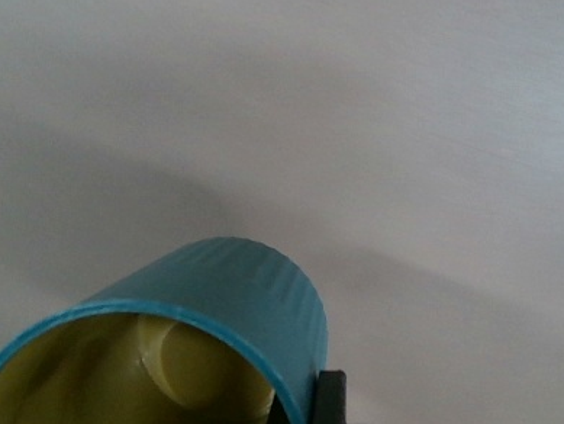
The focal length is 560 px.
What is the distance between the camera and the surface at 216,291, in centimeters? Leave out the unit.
14.6

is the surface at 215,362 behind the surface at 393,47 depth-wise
No

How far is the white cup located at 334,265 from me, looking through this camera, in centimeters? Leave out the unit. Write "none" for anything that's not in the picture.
none

